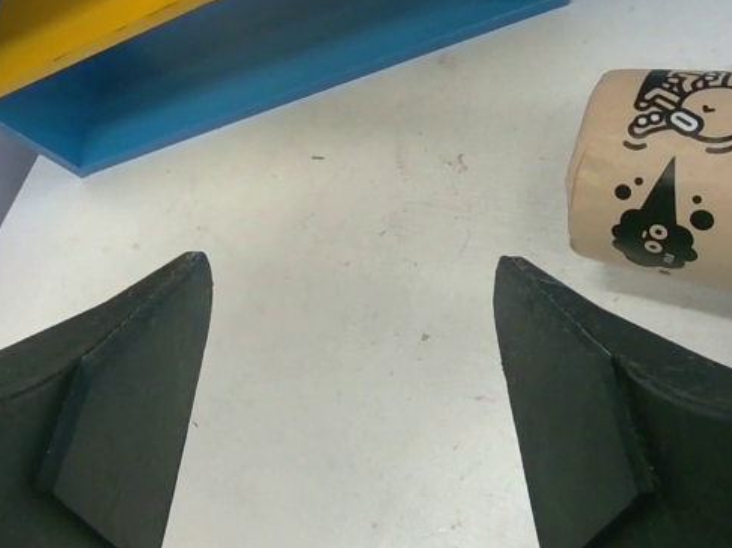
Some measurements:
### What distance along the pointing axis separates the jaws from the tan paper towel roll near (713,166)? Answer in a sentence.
For the fingertips to be even with the tan paper towel roll near (713,166), the arm must advance 0.111 meters.

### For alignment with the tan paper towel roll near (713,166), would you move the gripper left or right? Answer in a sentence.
Relative to the end effector, the tan paper towel roll near (713,166) falls on the right.

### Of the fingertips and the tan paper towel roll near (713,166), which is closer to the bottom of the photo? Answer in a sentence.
The fingertips are nearer the bottom of the photo than the tan paper towel roll near (713,166).

